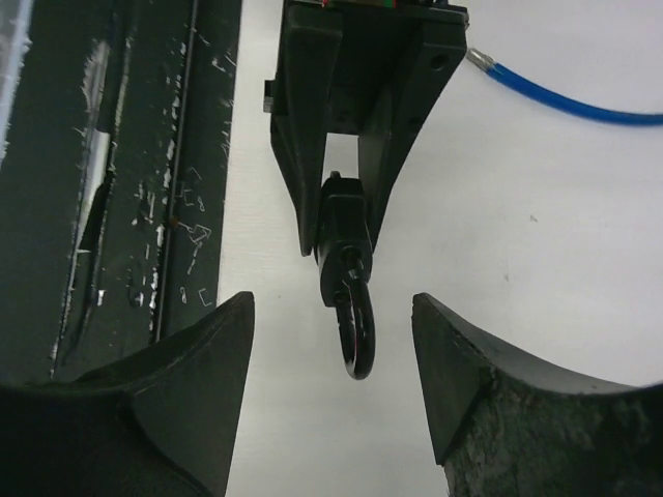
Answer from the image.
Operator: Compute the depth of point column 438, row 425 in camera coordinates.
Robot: 11.3cm
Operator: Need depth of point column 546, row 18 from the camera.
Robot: 40.5cm
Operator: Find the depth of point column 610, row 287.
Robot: 35.7cm
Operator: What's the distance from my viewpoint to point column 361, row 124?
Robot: 24.2cm
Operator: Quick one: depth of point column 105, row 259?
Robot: 29.8cm
